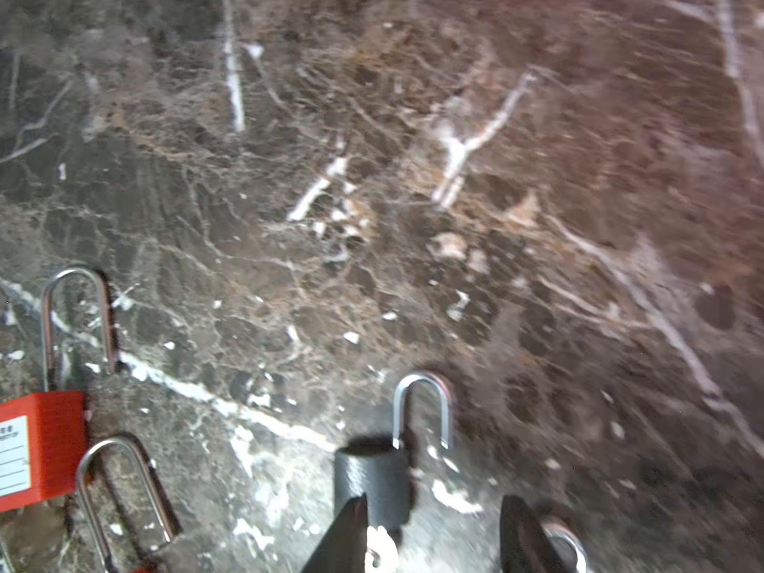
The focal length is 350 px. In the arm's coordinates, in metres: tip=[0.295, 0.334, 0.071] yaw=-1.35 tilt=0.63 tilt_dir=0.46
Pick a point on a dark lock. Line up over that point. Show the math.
Dark lock: at (371, 465)
Going straight down, the gripper lands at: (449, 459)
Offset right in the image ≈ -0.031 m
Offset up in the image ≈ 0.000 m
Image right, in the arm's axes = (cos(yaw), sin(yaw)) = (cos(-1.35), sin(-1.35)) = (0.219, -0.976)
Image up, in the arm's axes = (-sin(yaw), cos(yaw)) = (0.976, 0.219)
Move = offset right × image right + offset up × image up = -0.031 × (0.219, -0.976) + 0.000 × (0.976, 0.219) = (-0.007, 0.030) m
Target = tip + move = (0.295, 0.334) + (-0.007, 0.030) = (0.288, 0.364) m
Distance to move = √((-0.007)² + 0.030²) = 0.031 m
Lined up already (within 0.02 m)? 0.031 ≥ 0.02, so no
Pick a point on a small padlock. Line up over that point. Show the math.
Small padlock: at (27, 435)
Going straight down, the gripper lands at: (449, 459)
Offset right in the image ≈ -0.190 m
Offset up in the image ≈ 0.009 m
Image right, in the arm's axes = (cos(yaw), sin(yaw)) = (cos(-1.35), sin(-1.35)) = (0.219, -0.976)
Image up, in the arm's axes = (-sin(yaw), cos(yaw)) = (0.976, 0.219)
Move = offset right × image right + offset up × image up = -0.190 × (0.219, -0.976) + 0.009 × (0.976, 0.219) = (-0.033, 0.187) m
Target = tip + move = (0.295, 0.334) + (-0.033, 0.187) = (0.262, 0.521) m
Distance to move = √((-0.033)² + 0.187²) = 0.190 m
Lined up already (within 0.02 m)? 0.190 ≥ 0.02, so no
